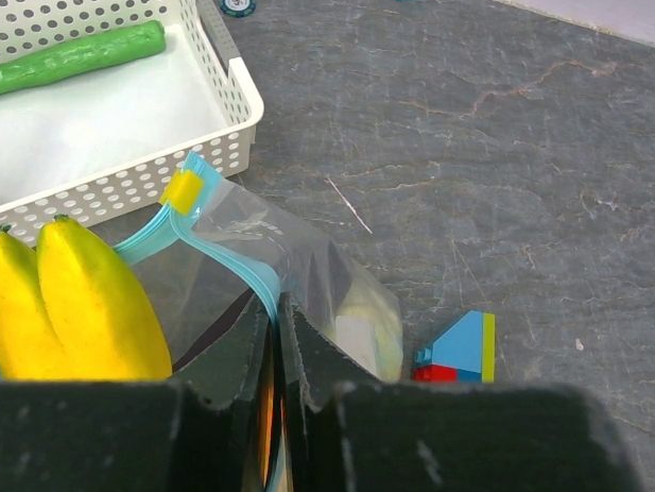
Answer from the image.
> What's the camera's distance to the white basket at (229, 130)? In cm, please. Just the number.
33.9
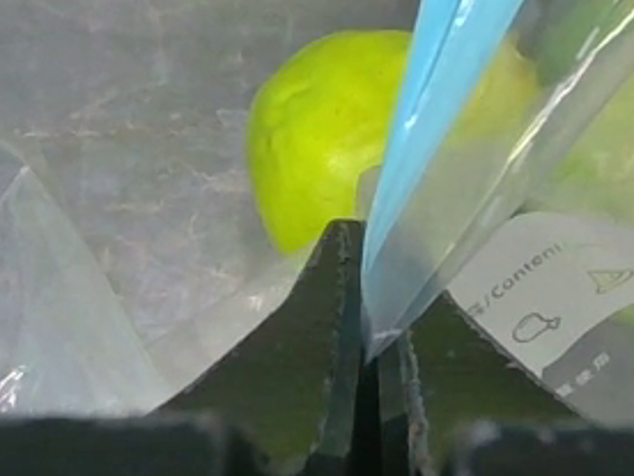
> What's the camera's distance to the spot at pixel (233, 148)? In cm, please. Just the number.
32.0
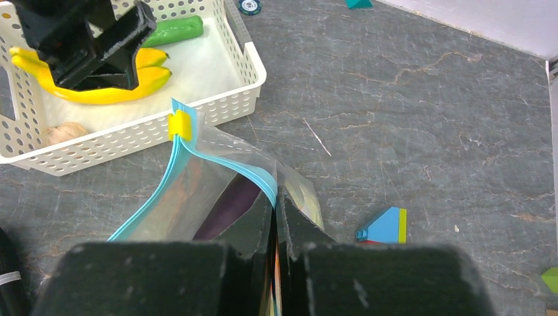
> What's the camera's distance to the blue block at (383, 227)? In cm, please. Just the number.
34.7
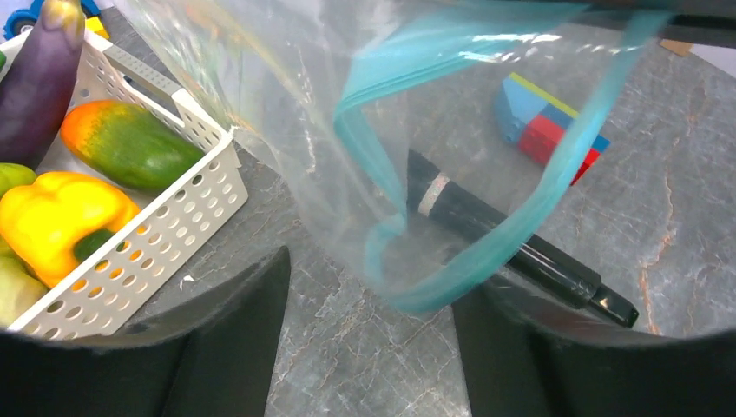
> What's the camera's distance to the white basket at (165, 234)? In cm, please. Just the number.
24.9
